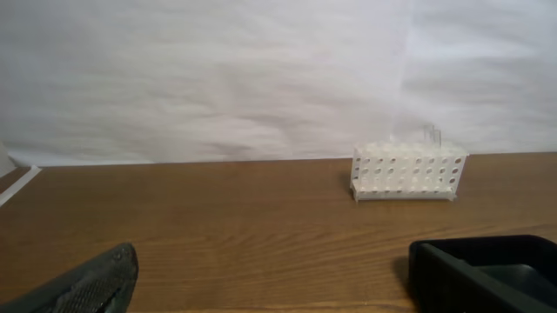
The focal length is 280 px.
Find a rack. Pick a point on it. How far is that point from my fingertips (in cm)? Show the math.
Where the fingertips would meet: pixel (273, 261), depth ≈ 9.6 cm
Rack: pixel (406, 172), depth ≈ 48.2 cm
Forward = object depth - fingertip depth = 48.2 - 9.6 = 38.6 cm
Right of the fingertips ≈ 23.1 cm
Down from the fingertips ≈ -0.9 cm
Straight-line distance = √(forward² + right² + down²) = √(38.6² + 23.1² + (-0.9)²) = 45.0 cm
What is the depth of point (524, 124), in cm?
65.1
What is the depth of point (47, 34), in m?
0.542
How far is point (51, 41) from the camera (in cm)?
54.8
